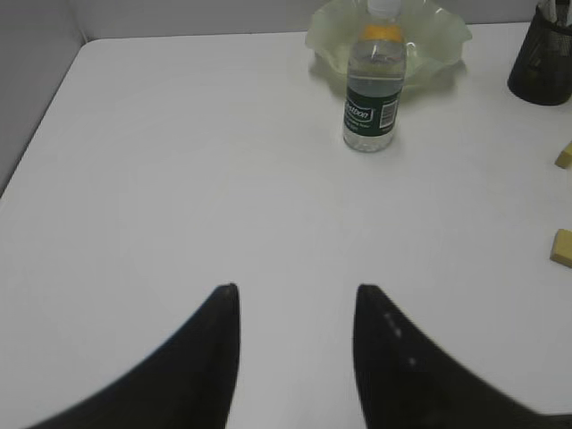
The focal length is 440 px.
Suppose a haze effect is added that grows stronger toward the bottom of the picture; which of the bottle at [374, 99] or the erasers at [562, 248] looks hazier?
the erasers
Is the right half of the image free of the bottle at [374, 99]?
no
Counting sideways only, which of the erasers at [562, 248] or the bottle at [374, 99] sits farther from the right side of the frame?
the bottle
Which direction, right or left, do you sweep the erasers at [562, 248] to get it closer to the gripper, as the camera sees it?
left
